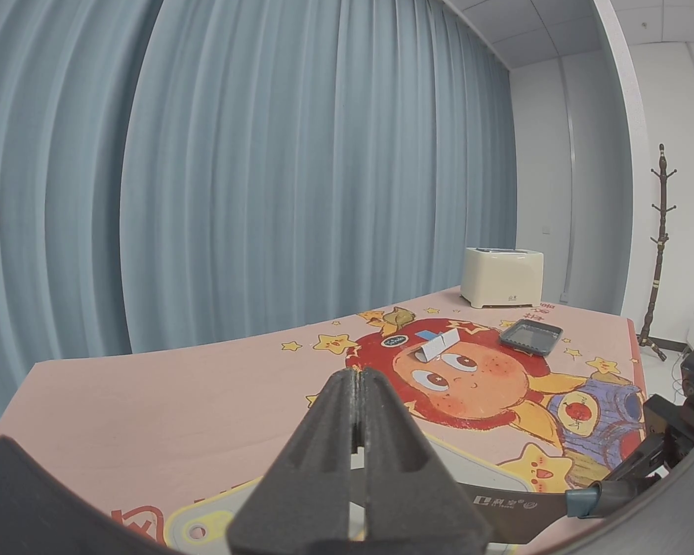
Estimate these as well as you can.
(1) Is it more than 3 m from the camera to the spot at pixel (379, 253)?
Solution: Nope
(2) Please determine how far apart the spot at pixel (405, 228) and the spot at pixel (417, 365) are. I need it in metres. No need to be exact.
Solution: 1.10
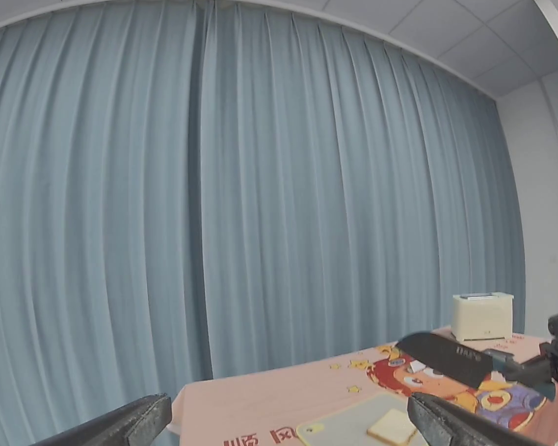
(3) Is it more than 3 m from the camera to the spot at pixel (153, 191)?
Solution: Nope
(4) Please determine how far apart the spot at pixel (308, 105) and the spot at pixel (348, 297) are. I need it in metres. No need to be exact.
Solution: 1.15
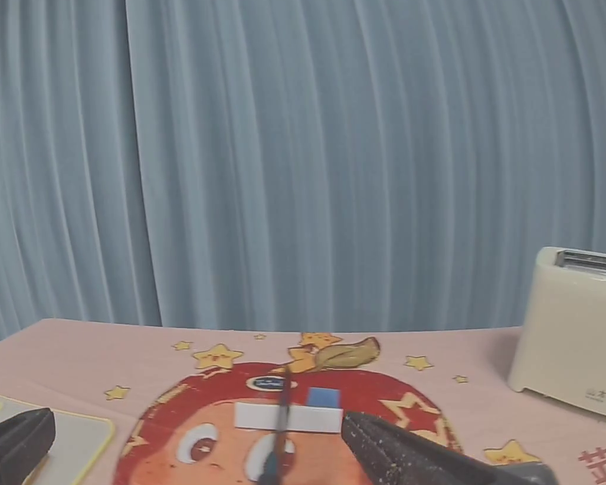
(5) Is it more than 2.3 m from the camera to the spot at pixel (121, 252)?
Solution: Nope
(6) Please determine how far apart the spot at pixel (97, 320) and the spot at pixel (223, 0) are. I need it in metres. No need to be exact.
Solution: 1.41
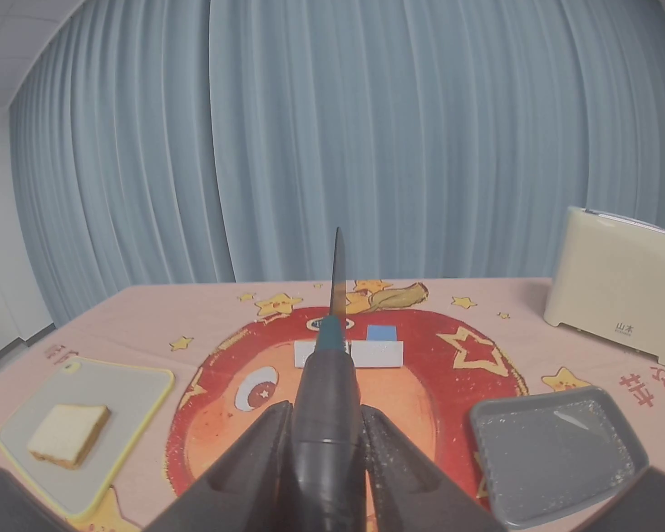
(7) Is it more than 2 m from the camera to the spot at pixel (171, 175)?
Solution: Nope
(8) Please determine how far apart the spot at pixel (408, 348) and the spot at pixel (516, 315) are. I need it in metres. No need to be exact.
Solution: 0.19
